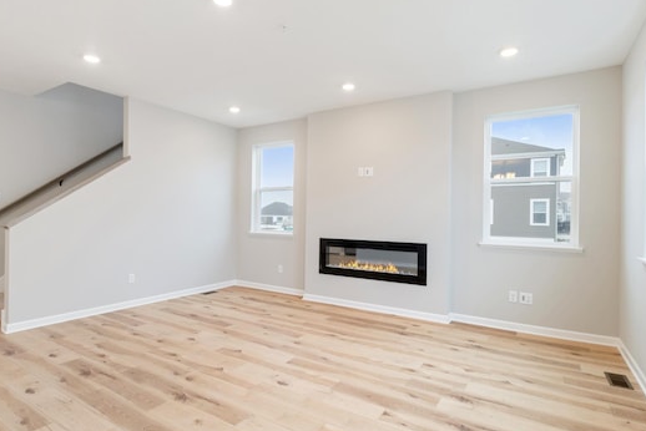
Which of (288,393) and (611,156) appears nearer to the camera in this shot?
(288,393)

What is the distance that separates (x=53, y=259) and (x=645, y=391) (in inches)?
213

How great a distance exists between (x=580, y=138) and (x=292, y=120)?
3.68 metres

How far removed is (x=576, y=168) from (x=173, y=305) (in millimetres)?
4885

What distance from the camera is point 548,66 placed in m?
3.55

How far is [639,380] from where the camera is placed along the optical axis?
278cm

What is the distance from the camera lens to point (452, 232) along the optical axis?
432 cm

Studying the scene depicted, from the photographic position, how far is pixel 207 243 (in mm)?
5690

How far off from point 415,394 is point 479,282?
204cm

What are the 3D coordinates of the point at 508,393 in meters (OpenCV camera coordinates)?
(1.28, 1.24, 2.60)

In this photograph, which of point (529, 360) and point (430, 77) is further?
point (430, 77)

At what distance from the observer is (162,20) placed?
269cm

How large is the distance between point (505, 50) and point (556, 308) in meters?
2.56

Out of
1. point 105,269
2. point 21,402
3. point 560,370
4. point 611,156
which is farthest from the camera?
point 105,269

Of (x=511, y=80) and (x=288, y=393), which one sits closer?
(x=288, y=393)

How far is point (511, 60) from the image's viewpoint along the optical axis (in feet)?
11.2

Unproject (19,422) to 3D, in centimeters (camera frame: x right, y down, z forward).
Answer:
(-176, 120, 208)

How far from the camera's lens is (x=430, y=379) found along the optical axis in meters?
2.78

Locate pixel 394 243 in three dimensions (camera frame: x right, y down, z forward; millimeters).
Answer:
(877, 346, 4555)

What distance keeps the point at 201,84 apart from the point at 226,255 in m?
2.93

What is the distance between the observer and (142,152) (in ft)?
15.5

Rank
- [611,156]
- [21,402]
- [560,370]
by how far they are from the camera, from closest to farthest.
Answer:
[21,402] < [560,370] < [611,156]

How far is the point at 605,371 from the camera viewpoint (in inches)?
117
